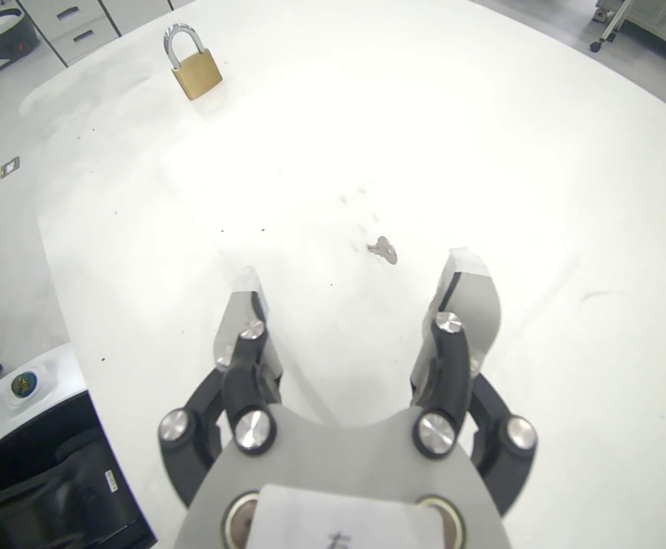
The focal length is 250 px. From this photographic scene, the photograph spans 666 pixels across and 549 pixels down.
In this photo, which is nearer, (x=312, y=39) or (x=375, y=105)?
(x=375, y=105)

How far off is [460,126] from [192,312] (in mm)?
280

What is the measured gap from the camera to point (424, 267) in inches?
6.91

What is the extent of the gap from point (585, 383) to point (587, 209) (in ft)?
0.444

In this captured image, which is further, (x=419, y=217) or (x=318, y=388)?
(x=419, y=217)

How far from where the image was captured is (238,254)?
188mm

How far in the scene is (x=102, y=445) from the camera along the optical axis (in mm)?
521

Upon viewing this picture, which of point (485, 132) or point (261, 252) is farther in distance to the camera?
point (485, 132)

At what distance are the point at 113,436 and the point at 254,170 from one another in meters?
0.222

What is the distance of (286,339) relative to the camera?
0.161 m

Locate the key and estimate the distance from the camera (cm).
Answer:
(384, 250), 18.2 cm

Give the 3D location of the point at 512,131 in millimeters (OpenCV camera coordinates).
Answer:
(165, -122, 223)

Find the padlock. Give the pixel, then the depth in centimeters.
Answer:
(192, 69), 24.8 centimeters

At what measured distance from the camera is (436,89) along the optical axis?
0.825ft

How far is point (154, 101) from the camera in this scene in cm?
27.3

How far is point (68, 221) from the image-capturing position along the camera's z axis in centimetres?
21.4

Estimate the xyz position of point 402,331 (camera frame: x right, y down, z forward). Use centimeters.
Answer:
(4.4, 4.5, 15.9)

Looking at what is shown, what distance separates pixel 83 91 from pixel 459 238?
50.9 cm

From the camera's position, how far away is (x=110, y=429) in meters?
0.145
